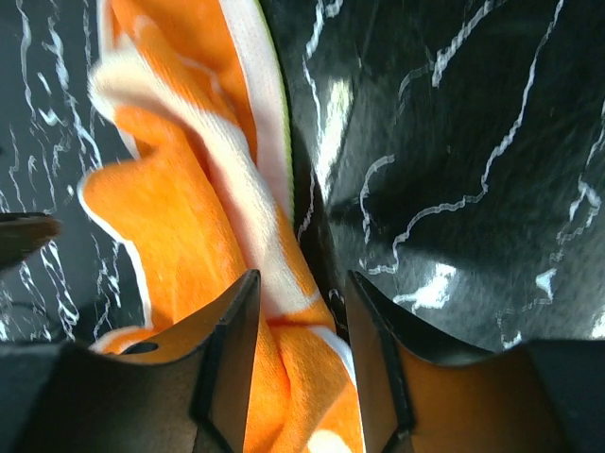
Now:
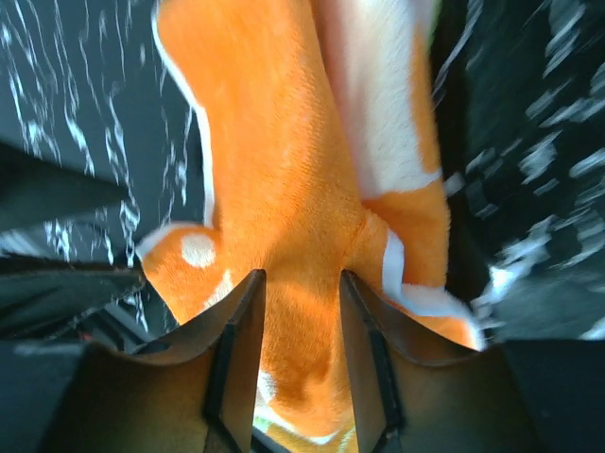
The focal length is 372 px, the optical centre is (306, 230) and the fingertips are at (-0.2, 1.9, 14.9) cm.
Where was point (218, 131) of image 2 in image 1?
[148, 255]
